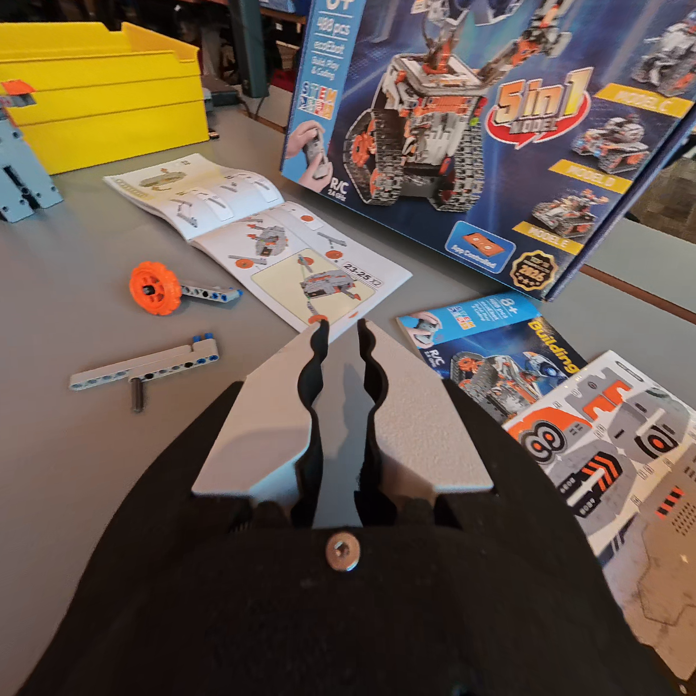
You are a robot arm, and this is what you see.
Depth check: is the spot at 675,442 in front of the spot at 341,140 from the camera's point of view? Yes or no?
Yes.

Depth check: is the spot at 219,70 in front of the spot at 659,133 from the camera's point of view? Yes or no?
No.

Depth check: is the spot at 40,135 in front of the spot at 73,298 from the camera's point of view? Yes or no?
No.

Say the depth of the spot at 491,626.
About 4.2 cm.

